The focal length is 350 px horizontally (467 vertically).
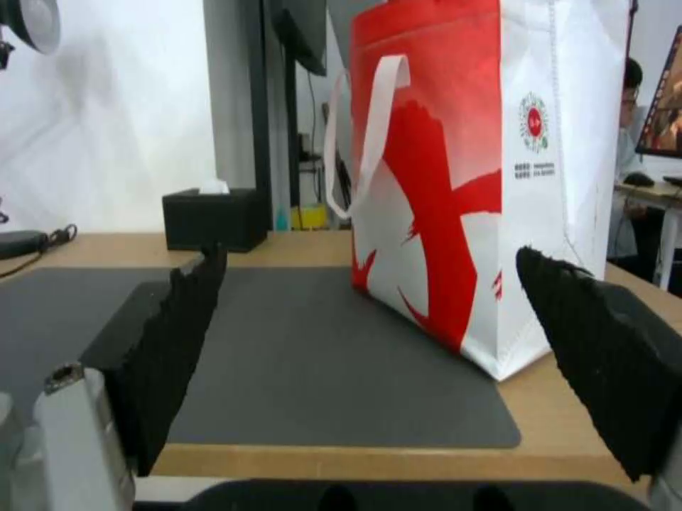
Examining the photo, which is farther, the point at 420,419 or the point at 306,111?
the point at 306,111

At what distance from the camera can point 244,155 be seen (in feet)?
3.612

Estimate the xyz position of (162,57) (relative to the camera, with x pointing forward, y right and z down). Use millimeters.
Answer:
(874, -465, -388)

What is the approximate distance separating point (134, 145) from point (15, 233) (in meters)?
0.321

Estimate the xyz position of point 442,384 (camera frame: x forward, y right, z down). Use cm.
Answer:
(36.3, 10.5, 10.0)

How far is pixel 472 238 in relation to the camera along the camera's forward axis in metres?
0.342

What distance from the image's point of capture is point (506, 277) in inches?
13.40

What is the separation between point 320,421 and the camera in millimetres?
324

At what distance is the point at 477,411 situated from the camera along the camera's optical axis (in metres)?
0.329

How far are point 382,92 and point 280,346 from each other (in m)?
0.253

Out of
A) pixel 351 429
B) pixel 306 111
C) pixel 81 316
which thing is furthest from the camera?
pixel 306 111

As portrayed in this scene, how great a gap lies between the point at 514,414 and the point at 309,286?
347mm

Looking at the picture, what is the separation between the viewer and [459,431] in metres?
0.309

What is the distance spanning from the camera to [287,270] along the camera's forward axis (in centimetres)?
65.1

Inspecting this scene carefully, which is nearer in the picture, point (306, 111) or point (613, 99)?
point (613, 99)

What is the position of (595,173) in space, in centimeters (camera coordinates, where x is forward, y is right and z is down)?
(37.8, 28.0, -7.1)

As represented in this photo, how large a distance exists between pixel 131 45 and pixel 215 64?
0.691 ft

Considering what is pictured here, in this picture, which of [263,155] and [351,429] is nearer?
[351,429]

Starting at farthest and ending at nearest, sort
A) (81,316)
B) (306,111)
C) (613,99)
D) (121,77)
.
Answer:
1. (306,111)
2. (121,77)
3. (81,316)
4. (613,99)

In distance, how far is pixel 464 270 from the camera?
352 mm

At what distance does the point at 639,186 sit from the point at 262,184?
4.831 feet

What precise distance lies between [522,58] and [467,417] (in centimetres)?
26.3

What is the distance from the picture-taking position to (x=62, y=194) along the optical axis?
0.954m
